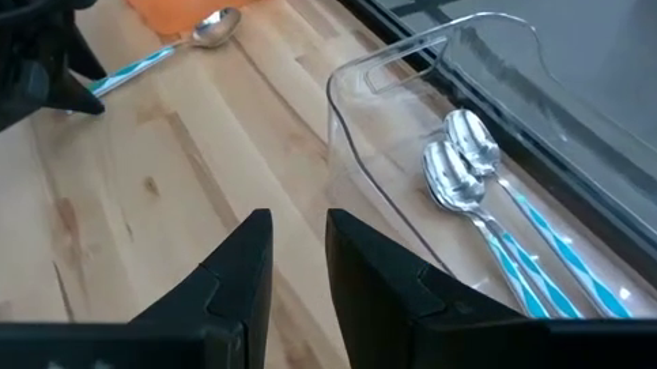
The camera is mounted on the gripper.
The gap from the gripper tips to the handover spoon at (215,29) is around 38.1 cm.
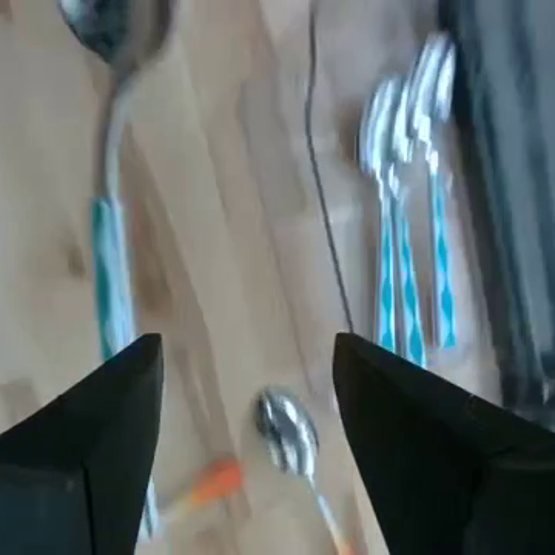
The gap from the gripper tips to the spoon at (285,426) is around 22.6 cm.
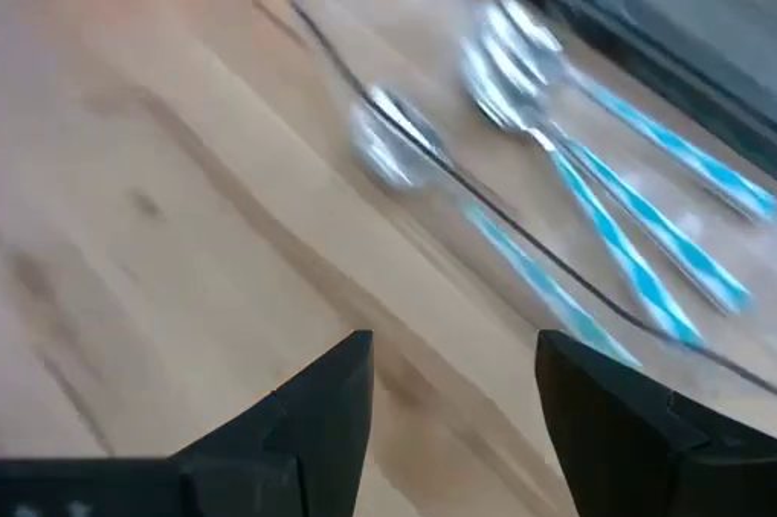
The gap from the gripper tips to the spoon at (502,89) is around 22.9 cm.
